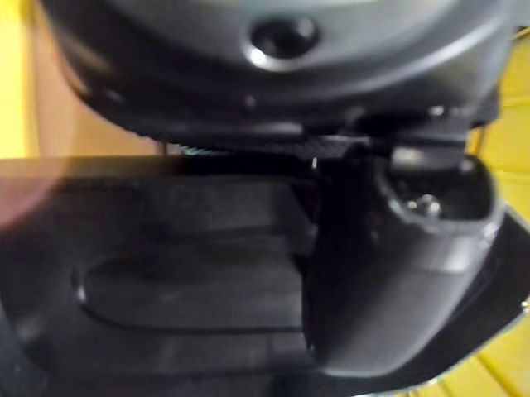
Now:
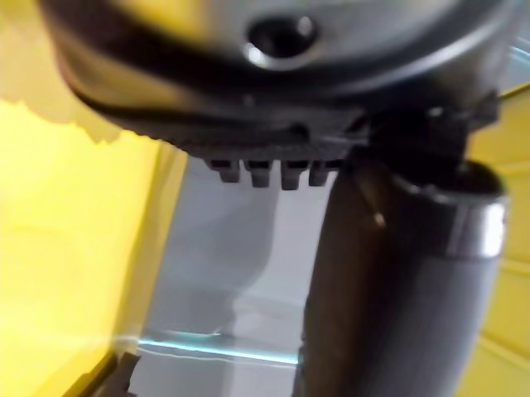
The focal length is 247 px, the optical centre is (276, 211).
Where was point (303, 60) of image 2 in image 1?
moved
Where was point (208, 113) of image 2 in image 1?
on the gripper
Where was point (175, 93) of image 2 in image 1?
moved
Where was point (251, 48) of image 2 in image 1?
moved
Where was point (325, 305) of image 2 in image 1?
on the gripper
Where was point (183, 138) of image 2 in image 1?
on the gripper
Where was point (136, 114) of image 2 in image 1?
on the gripper
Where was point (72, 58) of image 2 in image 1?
on the gripper
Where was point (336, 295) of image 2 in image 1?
on the gripper
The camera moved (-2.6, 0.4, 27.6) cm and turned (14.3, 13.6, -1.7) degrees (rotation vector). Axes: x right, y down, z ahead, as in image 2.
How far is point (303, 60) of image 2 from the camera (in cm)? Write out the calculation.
Same point in image 1: it moved, so can't triangulate
Depth by eye ≈ 4.4 cm
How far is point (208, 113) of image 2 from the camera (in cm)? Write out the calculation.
Same point in image 1: it moves with the camera, so can't triangulate
Depth by eye ≈ 5.1 cm
